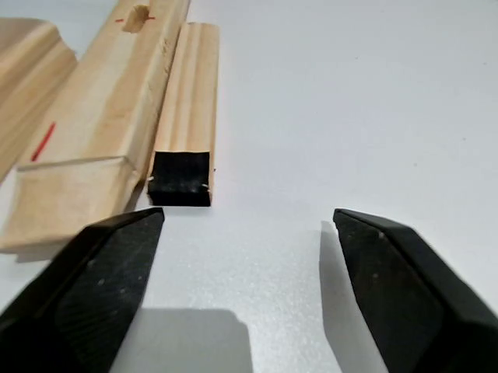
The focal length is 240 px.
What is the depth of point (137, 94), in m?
0.114
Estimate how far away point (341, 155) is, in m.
0.127
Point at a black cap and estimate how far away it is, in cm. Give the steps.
Pixel: (181, 178)
Endpoints: (151, 178), (208, 179)
Apparent size = sqrt((208 - 151)^2 + (179 - 178)^2) = 57 px
Real size ≈ 2.4 cm
Depth = focal length * real size / apparent size = 240 * 2.4 / 57 = 10.1 cm
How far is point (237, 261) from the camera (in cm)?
9.7
